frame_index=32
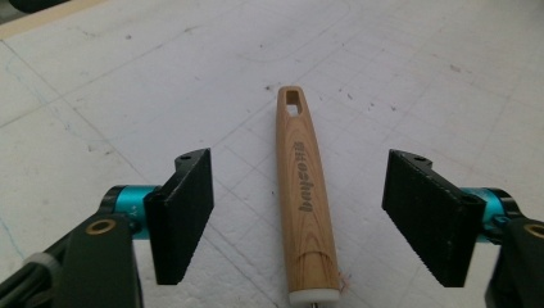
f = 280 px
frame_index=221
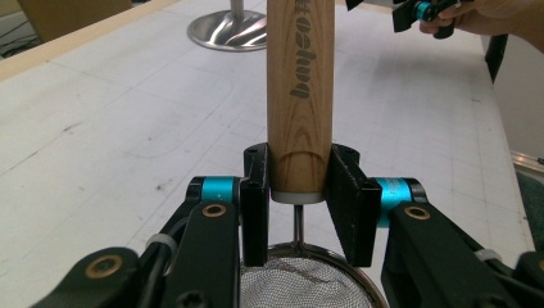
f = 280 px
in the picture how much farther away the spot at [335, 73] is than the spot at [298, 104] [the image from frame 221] 25.1 centimeters
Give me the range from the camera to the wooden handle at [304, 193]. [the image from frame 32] 13.2 centimeters
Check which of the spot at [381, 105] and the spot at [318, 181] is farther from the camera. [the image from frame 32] The spot at [381, 105]
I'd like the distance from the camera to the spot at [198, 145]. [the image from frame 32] 17.6 centimeters
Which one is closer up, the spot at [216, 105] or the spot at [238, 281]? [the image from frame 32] The spot at [238, 281]
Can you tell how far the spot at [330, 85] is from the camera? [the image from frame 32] 20.9 centimeters
